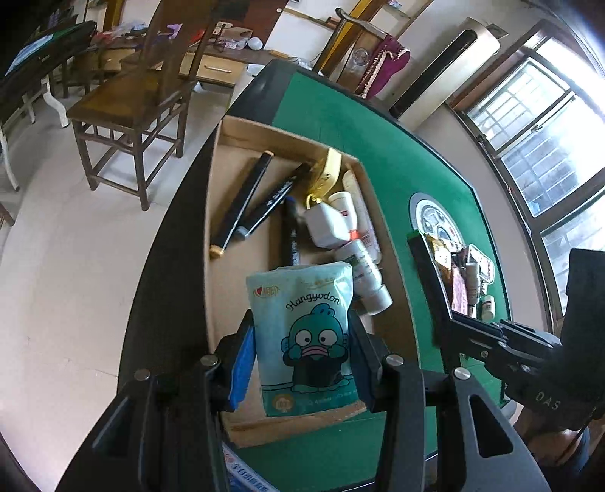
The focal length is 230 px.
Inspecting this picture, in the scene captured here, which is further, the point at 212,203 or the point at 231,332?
the point at 212,203

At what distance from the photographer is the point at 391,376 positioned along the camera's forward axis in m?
0.070

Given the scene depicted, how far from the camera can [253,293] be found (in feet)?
0.337

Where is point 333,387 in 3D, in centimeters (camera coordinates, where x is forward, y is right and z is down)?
(9.4, 1.4, 6.1)

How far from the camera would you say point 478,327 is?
0.121m

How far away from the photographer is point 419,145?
61.8 cm

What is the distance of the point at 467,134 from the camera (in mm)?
1341

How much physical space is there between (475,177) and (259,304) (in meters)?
1.844

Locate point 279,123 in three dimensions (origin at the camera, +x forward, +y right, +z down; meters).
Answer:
(0.339, -0.037, -0.216)

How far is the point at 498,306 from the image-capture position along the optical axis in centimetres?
46.8

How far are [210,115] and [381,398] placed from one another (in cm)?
172.8

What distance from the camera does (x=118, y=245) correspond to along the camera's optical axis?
77.0 centimetres

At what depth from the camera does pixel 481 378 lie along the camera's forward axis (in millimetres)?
321

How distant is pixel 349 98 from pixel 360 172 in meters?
0.398

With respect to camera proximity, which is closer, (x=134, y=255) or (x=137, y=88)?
(x=137, y=88)

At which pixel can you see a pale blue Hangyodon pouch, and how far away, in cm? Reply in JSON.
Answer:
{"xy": [306, 333], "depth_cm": 9.9}

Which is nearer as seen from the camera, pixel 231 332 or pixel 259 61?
pixel 231 332

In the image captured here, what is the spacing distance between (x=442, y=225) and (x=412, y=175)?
0.446 ft

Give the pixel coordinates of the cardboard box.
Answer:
[242,280]
